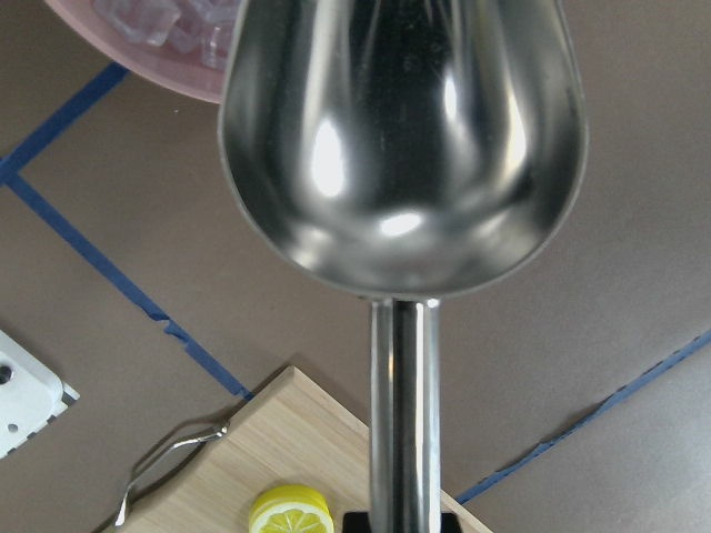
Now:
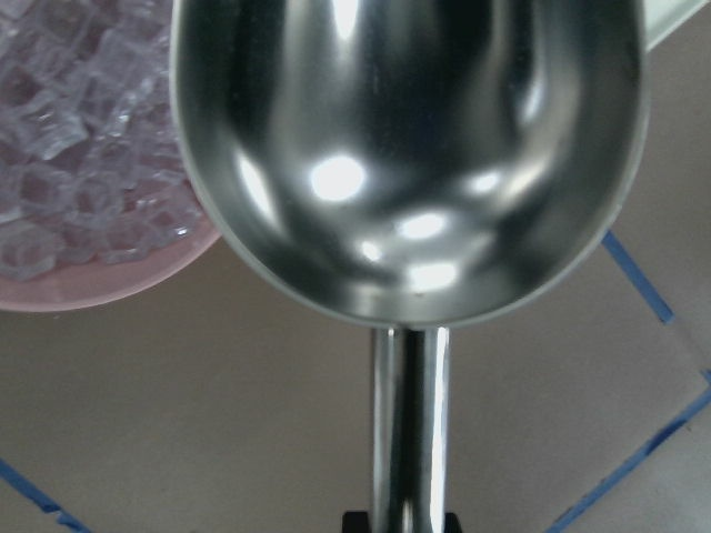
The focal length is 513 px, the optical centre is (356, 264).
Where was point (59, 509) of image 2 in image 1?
[167, 318]
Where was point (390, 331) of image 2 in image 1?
moved
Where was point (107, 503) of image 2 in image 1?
[215, 316]
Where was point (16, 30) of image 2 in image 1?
out of view
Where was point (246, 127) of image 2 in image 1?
moved
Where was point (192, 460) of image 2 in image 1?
[304, 279]
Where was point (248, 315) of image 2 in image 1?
hidden
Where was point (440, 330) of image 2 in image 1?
moved
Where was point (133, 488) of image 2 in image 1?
[243, 302]
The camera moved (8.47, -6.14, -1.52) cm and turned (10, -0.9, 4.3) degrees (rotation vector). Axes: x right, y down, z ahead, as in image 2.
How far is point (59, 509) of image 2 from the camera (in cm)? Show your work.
In image 1: (167, 318)
Lens distortion: small
Without the rotation = (167, 318) rotated by (-10, 0.9, -4.3) degrees = (177, 425)
Parallax in x = 177 - 59 = 118 px
Pixels from centre = 177 - 356 = -179 px
Depth = (focal length * move right - pixels from centre * move ahead) / parallax = (513 * 8.47 - (-179) * (-1.52)) / 118 = (4345.11 - 272.08) / 118 = 4073.03 / 118 = 34.5 cm
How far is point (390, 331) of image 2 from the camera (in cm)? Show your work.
In image 1: it moved, so can't triangulate
Depth by eye ~ 11.6 cm
